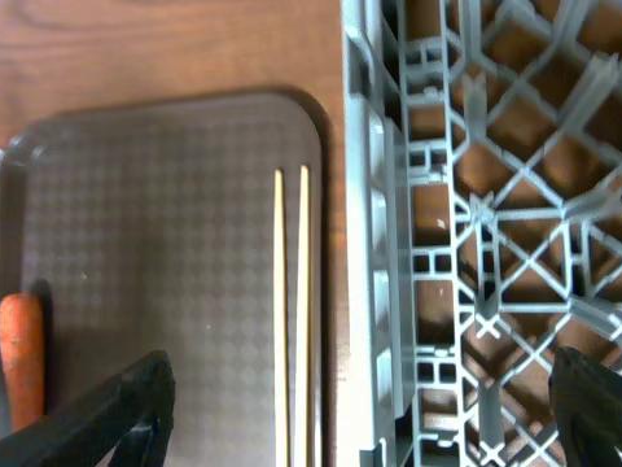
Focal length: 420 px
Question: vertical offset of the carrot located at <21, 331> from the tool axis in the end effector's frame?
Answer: 14.1 cm down

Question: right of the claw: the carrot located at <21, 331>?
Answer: No

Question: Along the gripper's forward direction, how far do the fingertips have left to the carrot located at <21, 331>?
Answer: Around 19.7 cm

